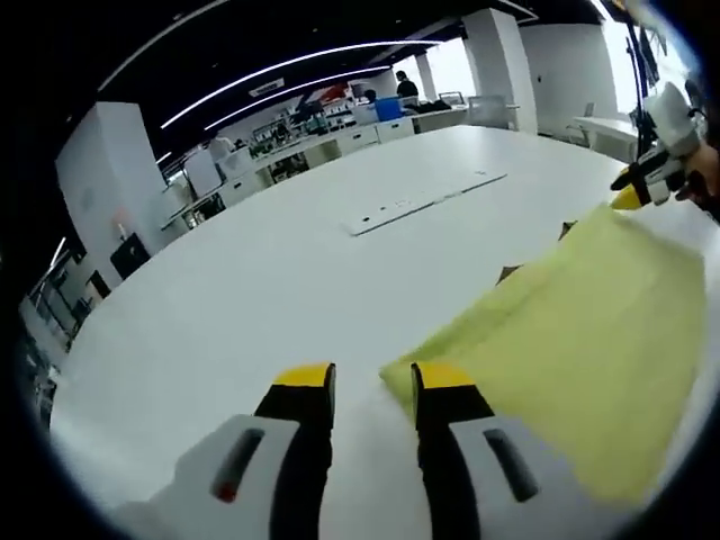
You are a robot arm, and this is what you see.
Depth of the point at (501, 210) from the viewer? About 27.3cm.
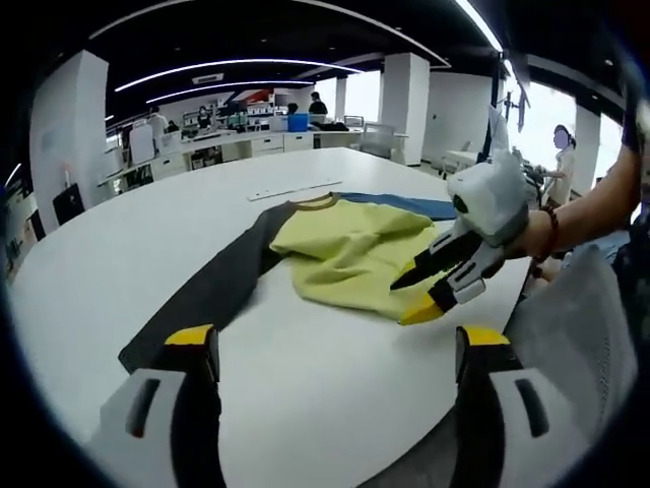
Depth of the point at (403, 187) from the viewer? About 66.1cm.
